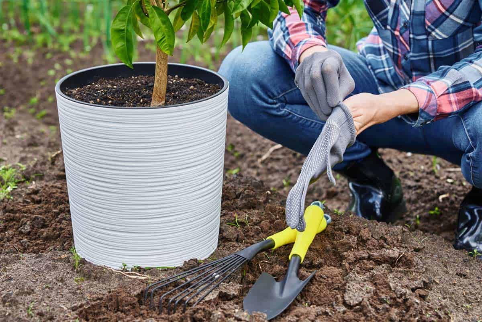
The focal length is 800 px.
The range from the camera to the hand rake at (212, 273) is 139.7cm.
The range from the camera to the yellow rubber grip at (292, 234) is 148.8cm.
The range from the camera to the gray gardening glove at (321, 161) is 133.7cm.
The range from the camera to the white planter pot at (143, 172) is 135.9cm.
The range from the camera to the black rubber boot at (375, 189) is 182.5cm.
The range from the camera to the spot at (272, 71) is 171.0cm.
